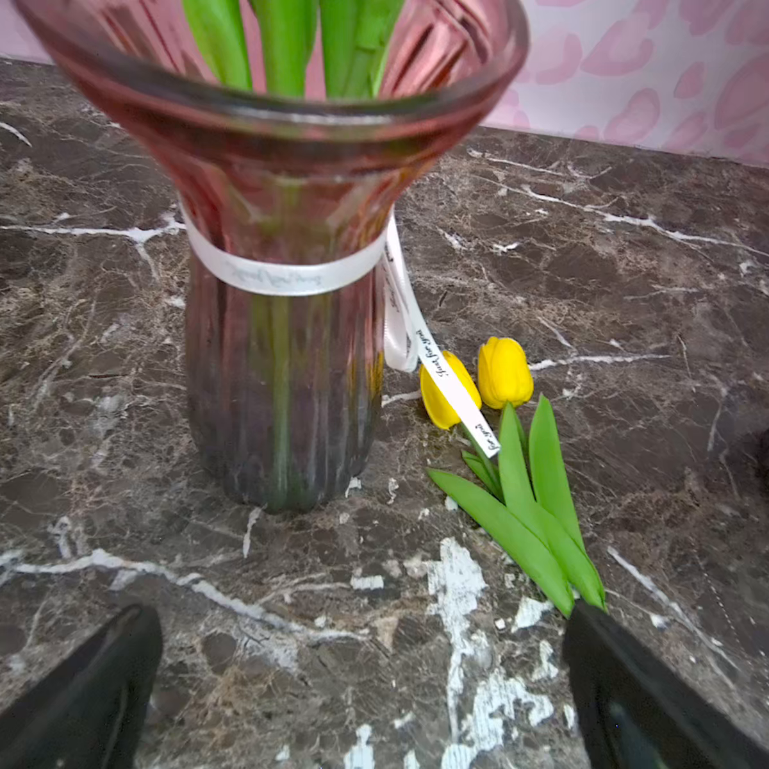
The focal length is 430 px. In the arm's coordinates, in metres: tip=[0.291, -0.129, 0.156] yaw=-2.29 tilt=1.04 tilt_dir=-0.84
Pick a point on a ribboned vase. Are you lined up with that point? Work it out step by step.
Ribboned vase: at (286, 372)
Going straight down, the gripper lands at: (303, 653)
Gap right in the picture ≈ -0.022 m
Gap up in the picture ≈ 0.072 m
Picture right, in the arm's axes = (cos(yaw), sin(yaw)) = (cos(-2.29), sin(-2.29)) = (-0.659, -0.752)
Picture up, in the arm's axes = (-sin(yaw), cos(yaw)) = (0.752, -0.659)
Move = gap right · picture right + gap up · picture up = -0.022 · (-0.659, -0.752) + 0.072 · (0.752, -0.659) = (0.069, -0.031) m
Goal = tip + move = (0.291, -0.129) + (0.069, -0.031) = (0.360, -0.160) m
Length of the move = √(0.069² + (-0.031)²) = 0.076 m
Lined up (within 0.02 m)? 0.076 ≥ 0.02, so no
